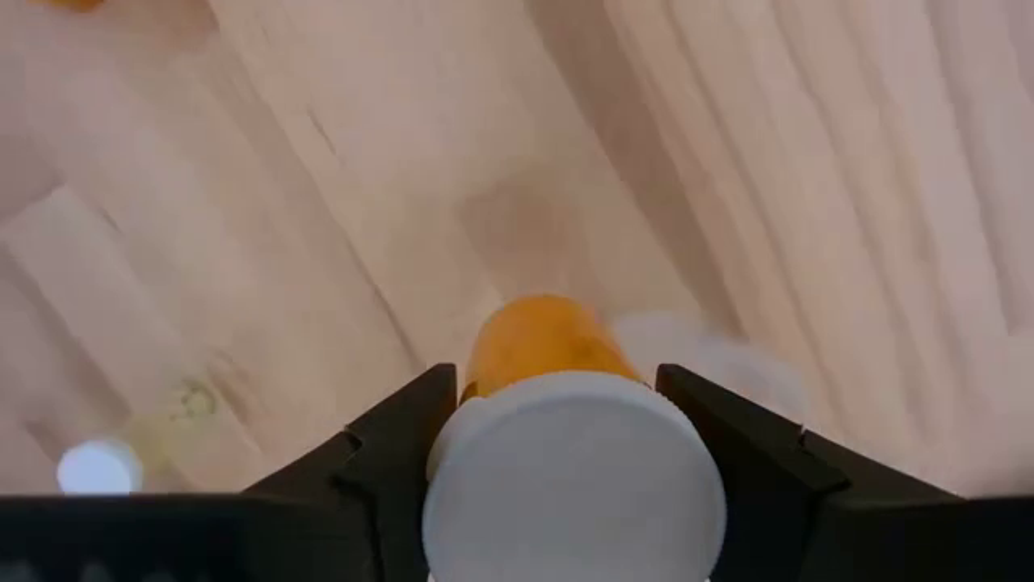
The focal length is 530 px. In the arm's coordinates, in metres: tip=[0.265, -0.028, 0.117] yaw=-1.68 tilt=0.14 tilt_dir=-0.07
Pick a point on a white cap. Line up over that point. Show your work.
White cap: pixel (566, 472)
Spot straight below the gripper: (564, 384)
Offset right in the picture ≈ -0.002 m
Offset up in the picture ≈ -0.001 m
Picture right, in the arm's axes = (cos(yaw), sin(yaw)) = (cos(-1.68), sin(-1.68)) = (-0.109, -0.994)
Picture up, in the arm's axes = (-sin(yaw), cos(yaw)) = (0.994, -0.109)
Move = offset right × picture right + offset up × picture up = -0.002 × (-0.109, -0.994) + (-0.001) × (0.994, -0.109) = (-0.001, 0.002) m
New position = tip + move = (0.265, -0.028) + (-0.001, 0.002) = (0.264, -0.026) m
Distance to move = √((-0.001)² + 0.002²) = 0.002 m
Lined up before moving (within 0.02 m)? 0.002 < 0.02, so yes
